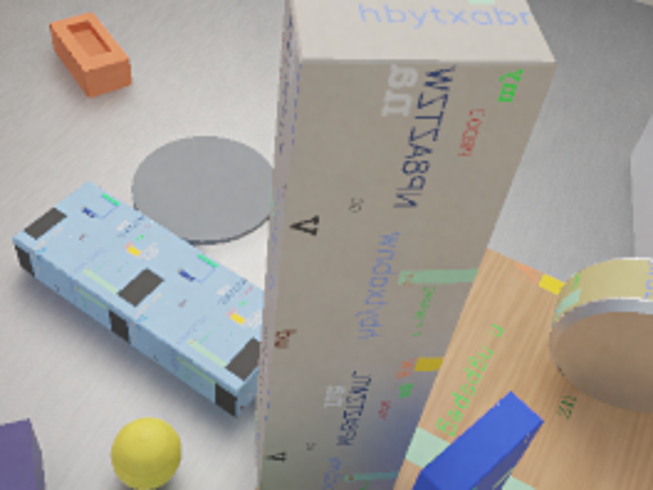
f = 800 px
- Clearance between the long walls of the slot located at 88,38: 16 mm
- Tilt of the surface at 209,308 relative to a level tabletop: 0 degrees
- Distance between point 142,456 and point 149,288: 94 mm
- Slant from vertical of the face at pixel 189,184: 90 degrees
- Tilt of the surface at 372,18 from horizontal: 0 degrees
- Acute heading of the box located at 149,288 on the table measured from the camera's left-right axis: 34 degrees
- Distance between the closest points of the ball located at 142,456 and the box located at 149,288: 29 mm
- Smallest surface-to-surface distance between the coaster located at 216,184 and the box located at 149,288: 11 mm
